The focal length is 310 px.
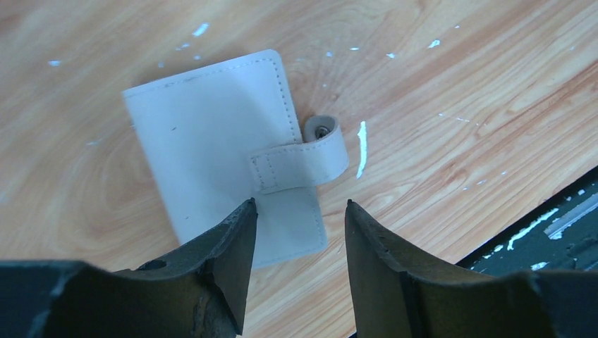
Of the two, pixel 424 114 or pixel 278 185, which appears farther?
pixel 424 114

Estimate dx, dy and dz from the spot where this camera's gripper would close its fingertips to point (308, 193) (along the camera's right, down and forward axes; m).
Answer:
(0.003, -0.006, 0.008)

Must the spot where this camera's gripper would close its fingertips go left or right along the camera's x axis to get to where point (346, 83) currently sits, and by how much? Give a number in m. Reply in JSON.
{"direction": "right", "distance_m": 0.024}

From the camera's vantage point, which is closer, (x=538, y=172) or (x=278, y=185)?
(x=278, y=185)

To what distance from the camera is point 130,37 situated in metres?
0.145

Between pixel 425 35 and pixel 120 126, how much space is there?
17.0 cm

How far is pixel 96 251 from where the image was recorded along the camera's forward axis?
17.0 cm

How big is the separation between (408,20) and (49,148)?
198 mm

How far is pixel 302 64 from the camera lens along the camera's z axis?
0.161 m

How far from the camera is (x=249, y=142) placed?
0.488 feet

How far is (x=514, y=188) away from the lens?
204 mm

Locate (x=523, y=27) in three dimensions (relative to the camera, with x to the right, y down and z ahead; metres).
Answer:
(0.127, -0.084, 0.175)

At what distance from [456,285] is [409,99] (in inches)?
5.93

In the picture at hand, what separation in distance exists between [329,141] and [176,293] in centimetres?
10.5

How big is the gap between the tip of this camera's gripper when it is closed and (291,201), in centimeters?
1.1

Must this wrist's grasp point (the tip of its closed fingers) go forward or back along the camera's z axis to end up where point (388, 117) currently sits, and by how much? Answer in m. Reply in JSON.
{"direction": "forward", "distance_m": 0.027}

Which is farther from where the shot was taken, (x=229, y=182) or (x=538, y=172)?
(x=538, y=172)

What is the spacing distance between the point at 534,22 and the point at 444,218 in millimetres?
128

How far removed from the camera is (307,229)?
164 millimetres

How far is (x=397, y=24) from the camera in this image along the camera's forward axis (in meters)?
0.163

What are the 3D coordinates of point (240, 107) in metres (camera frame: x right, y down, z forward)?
(-0.030, -0.031, 0.144)

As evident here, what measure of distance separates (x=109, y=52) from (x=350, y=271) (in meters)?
0.152

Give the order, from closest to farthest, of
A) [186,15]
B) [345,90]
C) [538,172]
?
1. [186,15]
2. [345,90]
3. [538,172]

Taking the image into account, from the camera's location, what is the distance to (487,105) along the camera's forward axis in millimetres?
184

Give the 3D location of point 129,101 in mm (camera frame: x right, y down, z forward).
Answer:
(-81, -33, 140)

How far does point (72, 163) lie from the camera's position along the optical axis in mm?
156

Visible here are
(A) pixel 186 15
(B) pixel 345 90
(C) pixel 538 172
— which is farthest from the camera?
(C) pixel 538 172
